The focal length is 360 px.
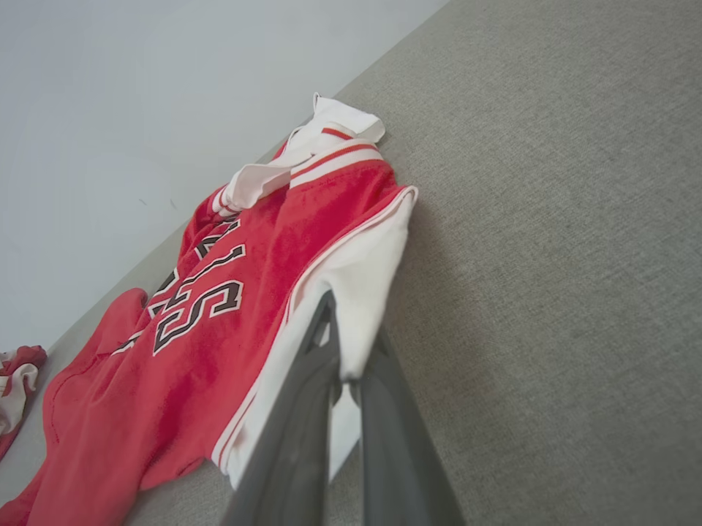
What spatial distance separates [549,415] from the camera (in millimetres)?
110

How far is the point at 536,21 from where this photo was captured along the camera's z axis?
0.246 m

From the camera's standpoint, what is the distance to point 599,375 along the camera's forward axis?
0.110 m

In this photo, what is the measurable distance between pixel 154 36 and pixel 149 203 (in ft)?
0.824

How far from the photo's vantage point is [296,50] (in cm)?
54.0

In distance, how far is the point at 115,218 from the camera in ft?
2.076

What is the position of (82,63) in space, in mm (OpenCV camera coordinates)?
(-370, -276, 510)

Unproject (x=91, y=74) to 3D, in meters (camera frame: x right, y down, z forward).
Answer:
(-0.364, -0.265, 0.518)

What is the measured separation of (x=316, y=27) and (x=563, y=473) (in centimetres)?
59.3

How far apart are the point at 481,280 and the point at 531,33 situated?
0.193 meters

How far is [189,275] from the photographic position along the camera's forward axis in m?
0.263

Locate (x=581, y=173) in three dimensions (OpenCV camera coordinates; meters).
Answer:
(0.099, -0.039, 0.155)

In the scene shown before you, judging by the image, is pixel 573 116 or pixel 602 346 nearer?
pixel 602 346

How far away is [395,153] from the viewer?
9.81 inches

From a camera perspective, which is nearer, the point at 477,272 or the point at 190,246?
the point at 477,272

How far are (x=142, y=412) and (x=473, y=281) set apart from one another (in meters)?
0.200

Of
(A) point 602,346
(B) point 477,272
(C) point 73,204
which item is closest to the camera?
(A) point 602,346

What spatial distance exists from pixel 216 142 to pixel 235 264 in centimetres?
42.7

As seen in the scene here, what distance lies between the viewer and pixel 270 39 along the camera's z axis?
0.530m

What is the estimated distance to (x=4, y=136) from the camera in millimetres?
537

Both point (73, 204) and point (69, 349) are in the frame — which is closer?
point (69, 349)

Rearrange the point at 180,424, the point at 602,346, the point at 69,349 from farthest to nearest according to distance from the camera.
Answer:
the point at 69,349, the point at 180,424, the point at 602,346

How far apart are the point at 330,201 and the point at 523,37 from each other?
17.4 centimetres
